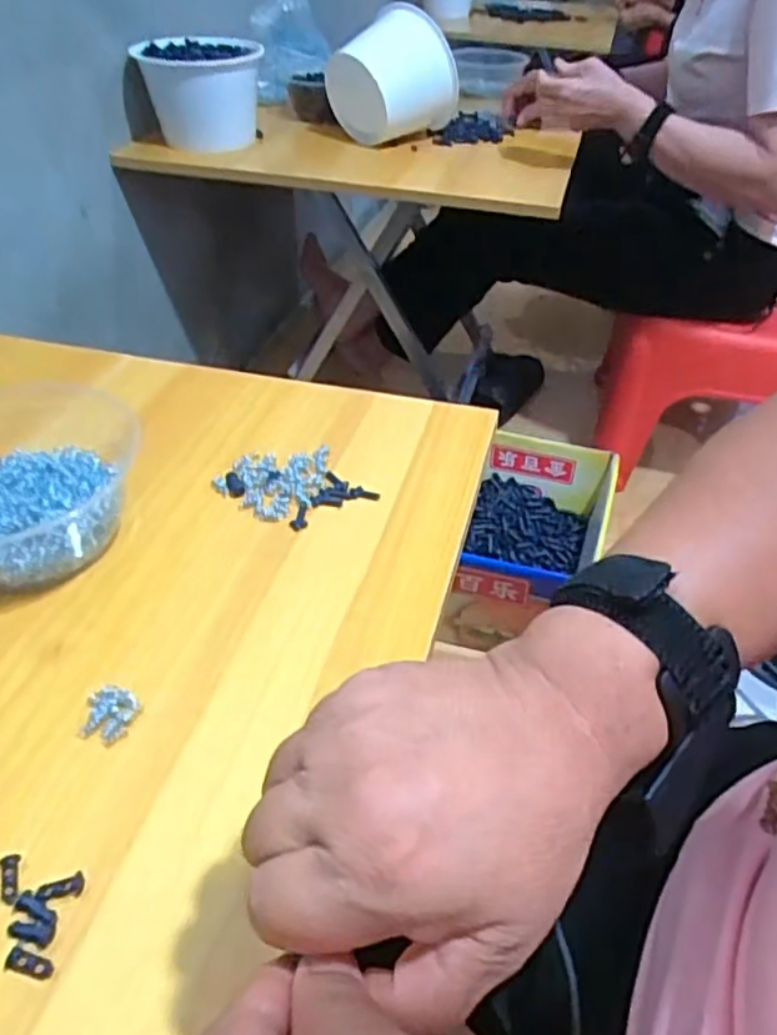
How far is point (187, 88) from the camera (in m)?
0.935
